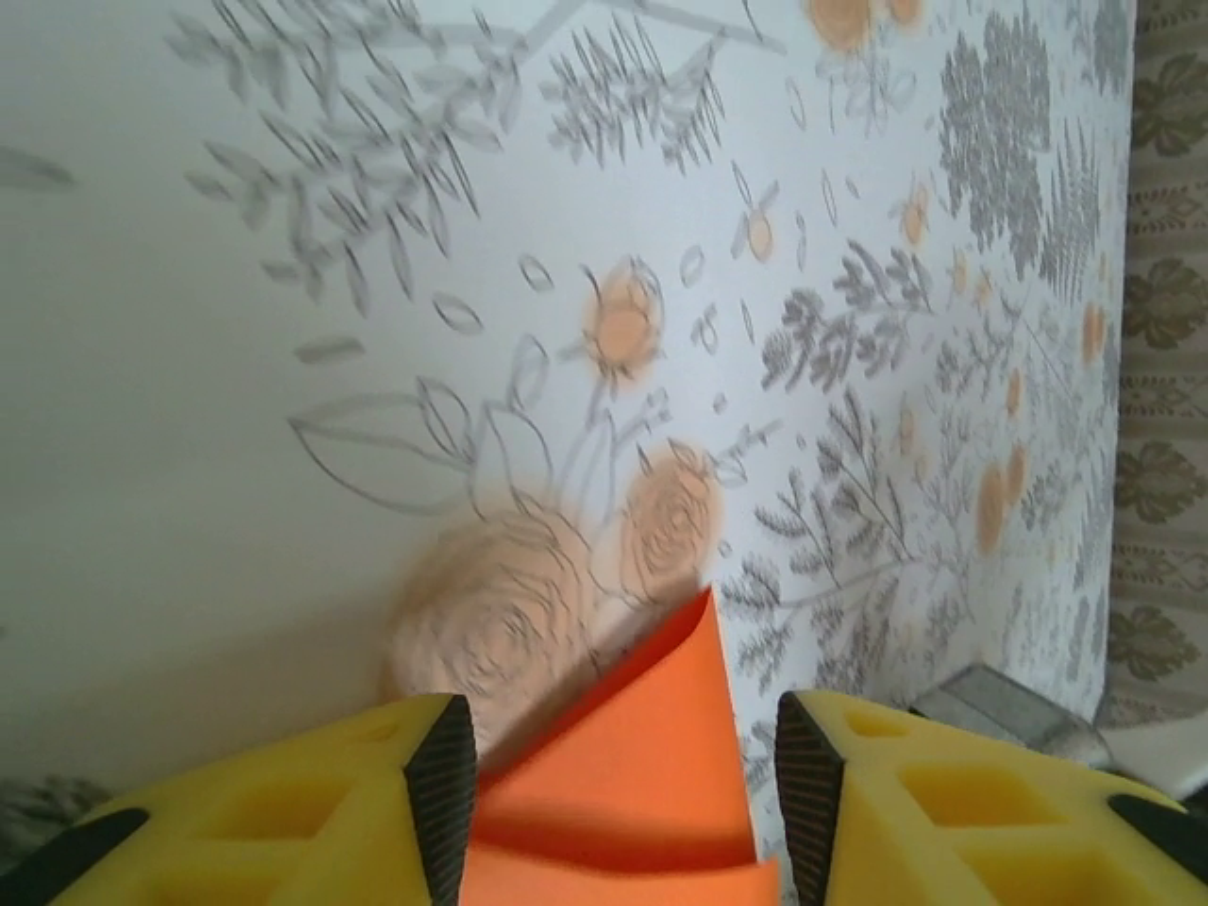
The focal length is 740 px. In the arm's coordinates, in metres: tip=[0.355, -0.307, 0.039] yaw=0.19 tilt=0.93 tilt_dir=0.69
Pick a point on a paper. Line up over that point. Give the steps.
Paper: at (661, 727)
Where the gripper would land: (505, 682)
Offset right in the picture ~ 0.034 m
Offset up in the picture ~ -0.018 m
Picture right, in the arm's axes = (cos(yaw), sin(yaw)) = (cos(0.19), sin(0.19)) = (0.982, 0.189)
Picture up, in the arm's axes = (-sin(yaw), cos(yaw)) = (-0.189, 0.982)
Move = offset right * picture right + offset up * picture up = 0.034 * (0.982, 0.189) + (-0.018) * (-0.189, 0.982) = (0.037, -0.011) m
Goal = tip + move = (0.355, -0.307) + (0.037, -0.011) = (0.392, -0.318) m
Distance to move = sqrt(0.037**2 + (-0.011)**2) = 0.039 m
Already lined up (within 0.02 m)? 0.039 >= 0.02, so no
